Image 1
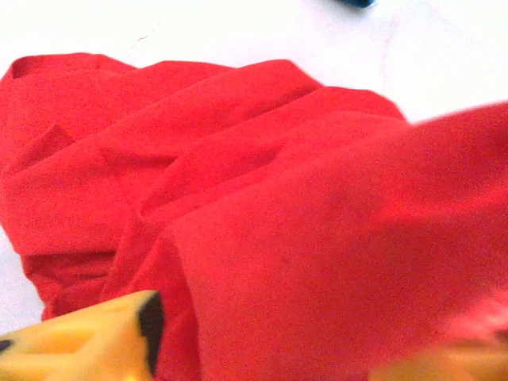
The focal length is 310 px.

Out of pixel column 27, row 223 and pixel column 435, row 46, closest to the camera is pixel column 27, row 223.
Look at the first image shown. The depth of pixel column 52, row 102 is 25.4cm.
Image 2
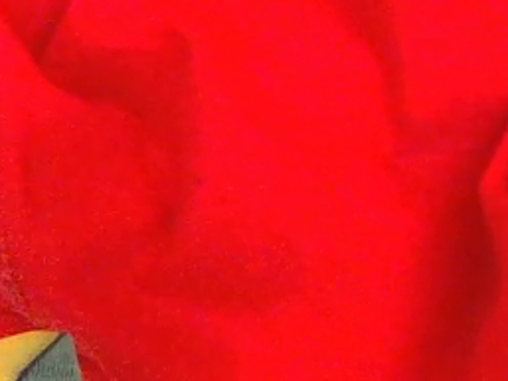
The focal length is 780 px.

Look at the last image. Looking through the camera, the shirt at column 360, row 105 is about 15.9cm away.
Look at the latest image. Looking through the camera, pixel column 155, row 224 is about 14.7cm away.
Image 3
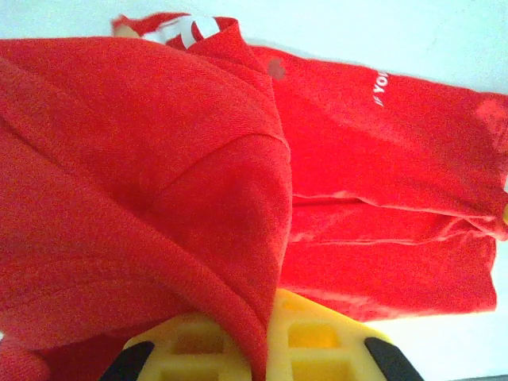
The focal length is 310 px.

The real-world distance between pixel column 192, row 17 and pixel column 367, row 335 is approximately 24.2cm.
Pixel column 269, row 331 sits 6.7cm from the camera.
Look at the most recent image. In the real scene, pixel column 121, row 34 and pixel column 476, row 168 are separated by 33.5cm, point to point.
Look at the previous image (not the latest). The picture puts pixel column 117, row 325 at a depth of 14.5cm.
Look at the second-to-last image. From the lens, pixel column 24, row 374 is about 8.5cm away.
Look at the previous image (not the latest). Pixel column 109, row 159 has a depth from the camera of 14.7cm.
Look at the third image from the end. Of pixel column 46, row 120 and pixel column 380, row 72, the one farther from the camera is pixel column 380, row 72.
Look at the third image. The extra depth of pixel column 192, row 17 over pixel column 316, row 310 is 15.6cm.
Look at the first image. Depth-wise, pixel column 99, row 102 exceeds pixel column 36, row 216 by 7.5cm.
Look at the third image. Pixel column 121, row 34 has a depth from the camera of 22.5cm.
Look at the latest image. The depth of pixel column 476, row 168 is 30.1cm.
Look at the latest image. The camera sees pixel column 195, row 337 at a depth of 7.1cm.
